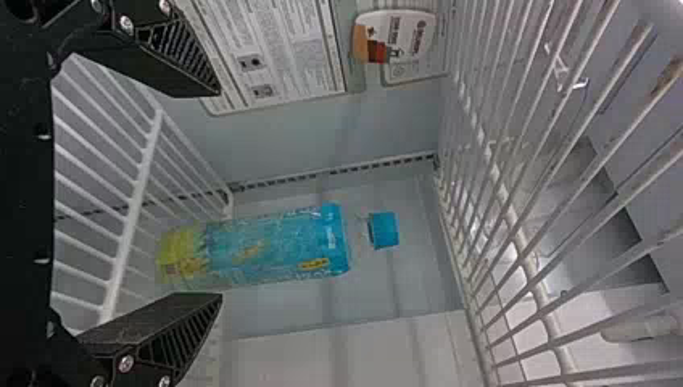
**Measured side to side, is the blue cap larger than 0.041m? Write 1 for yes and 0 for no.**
0

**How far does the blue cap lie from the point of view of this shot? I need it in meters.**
0.293

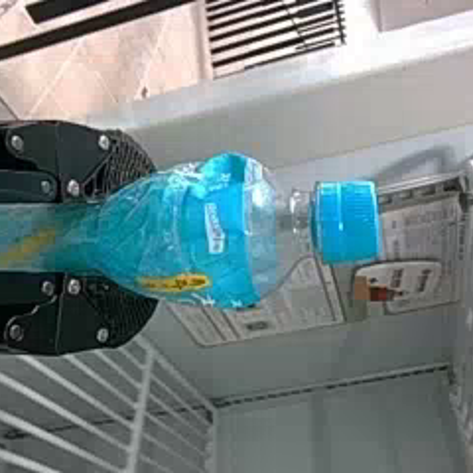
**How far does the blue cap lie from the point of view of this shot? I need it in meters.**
0.115

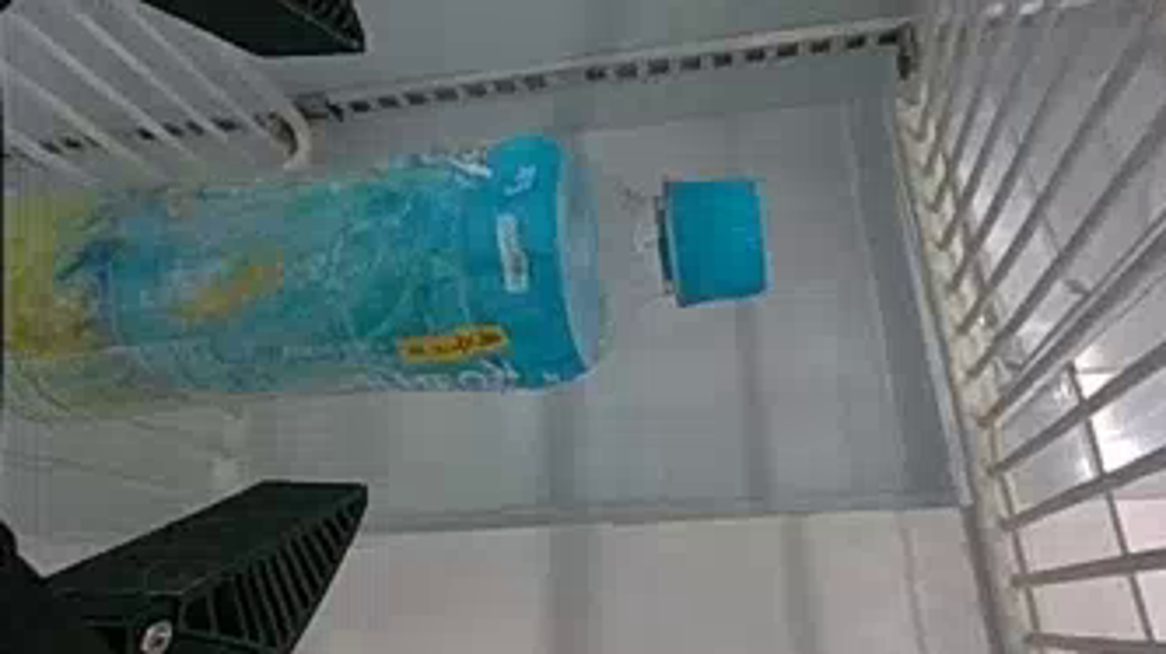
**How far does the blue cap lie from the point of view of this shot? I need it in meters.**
0.177

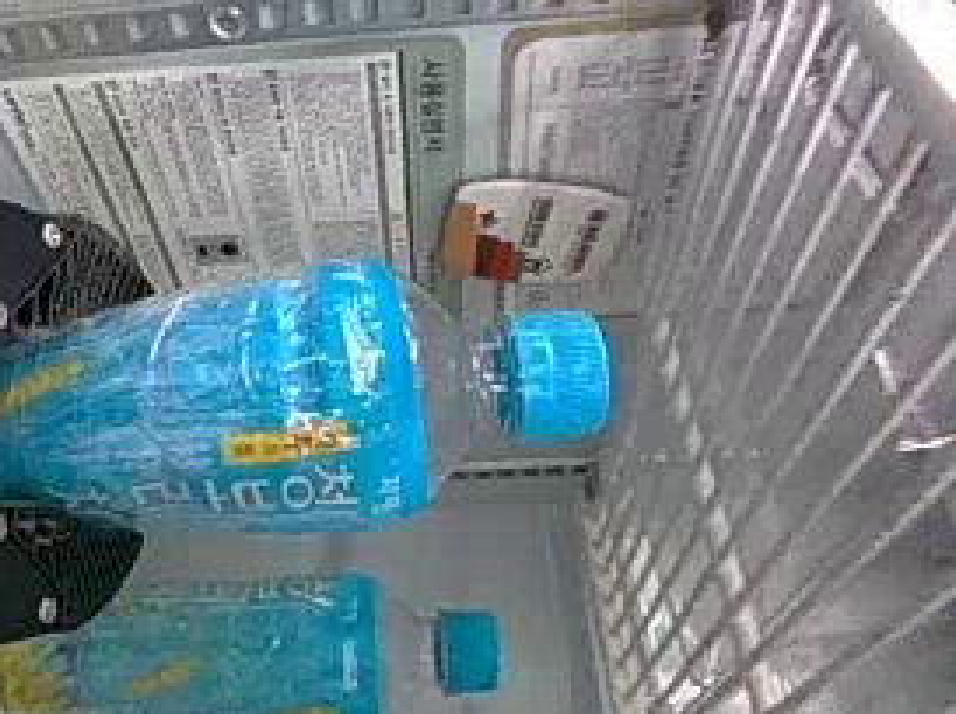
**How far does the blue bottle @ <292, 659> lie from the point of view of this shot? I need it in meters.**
0.272

